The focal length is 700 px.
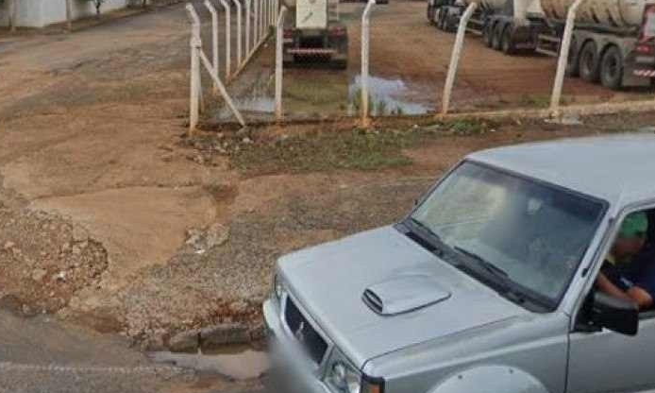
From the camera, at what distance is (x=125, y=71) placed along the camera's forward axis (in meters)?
18.2

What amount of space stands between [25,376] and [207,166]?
4.82 metres

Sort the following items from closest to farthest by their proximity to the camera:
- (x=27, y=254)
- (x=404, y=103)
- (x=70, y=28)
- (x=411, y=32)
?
1. (x=27, y=254)
2. (x=404, y=103)
3. (x=411, y=32)
4. (x=70, y=28)

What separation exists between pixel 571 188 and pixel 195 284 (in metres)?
3.20

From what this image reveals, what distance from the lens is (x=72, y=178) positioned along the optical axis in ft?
27.0

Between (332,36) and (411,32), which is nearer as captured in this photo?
(332,36)

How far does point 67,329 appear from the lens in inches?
193

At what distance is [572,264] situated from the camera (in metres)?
3.11

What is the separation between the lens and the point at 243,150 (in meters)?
9.50

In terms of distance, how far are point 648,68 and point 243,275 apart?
12.6 m

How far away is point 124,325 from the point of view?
4.97 m

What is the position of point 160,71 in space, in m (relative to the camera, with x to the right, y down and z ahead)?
(-4.36, -3.27, 17.97)

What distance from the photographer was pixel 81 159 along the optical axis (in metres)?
9.07

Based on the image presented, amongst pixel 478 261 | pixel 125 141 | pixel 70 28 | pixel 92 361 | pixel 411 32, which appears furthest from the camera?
pixel 70 28

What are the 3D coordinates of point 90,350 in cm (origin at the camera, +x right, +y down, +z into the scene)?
(-157, 101, 461)

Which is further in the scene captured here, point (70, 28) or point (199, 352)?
point (70, 28)

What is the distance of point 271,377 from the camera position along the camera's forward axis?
12.1 feet

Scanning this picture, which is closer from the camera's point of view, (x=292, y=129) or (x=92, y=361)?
(x=92, y=361)

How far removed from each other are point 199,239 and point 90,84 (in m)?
10.7

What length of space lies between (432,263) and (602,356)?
847mm

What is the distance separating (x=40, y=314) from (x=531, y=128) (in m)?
8.25

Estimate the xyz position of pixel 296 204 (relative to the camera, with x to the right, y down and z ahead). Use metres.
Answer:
(-0.33, 0.08, 7.47)

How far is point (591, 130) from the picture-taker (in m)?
11.2
